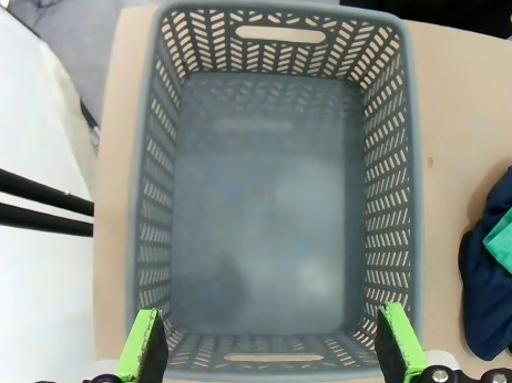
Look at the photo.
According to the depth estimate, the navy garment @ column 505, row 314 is 394 mm from the camera.
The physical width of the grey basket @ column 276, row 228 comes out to 223 mm.
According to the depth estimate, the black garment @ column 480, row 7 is 604 mm from the camera.
